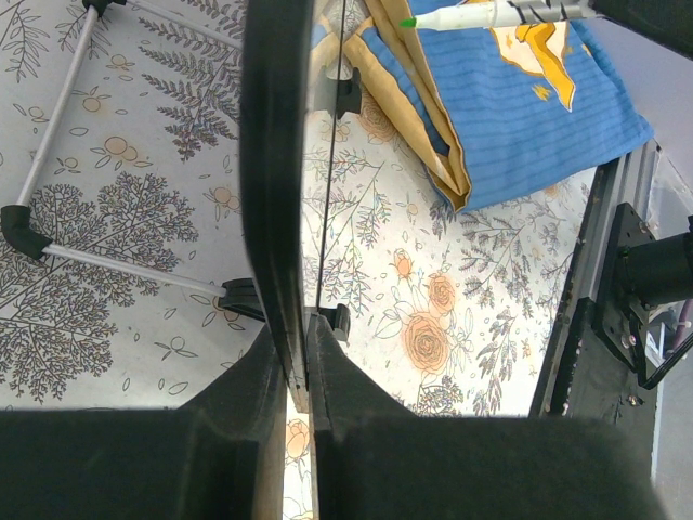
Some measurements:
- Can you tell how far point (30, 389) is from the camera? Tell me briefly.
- 0.17 meters.
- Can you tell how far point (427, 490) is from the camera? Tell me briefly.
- 0.03 meters.
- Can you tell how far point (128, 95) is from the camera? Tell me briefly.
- 0.24 meters.
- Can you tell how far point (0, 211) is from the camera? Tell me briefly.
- 0.19 meters.
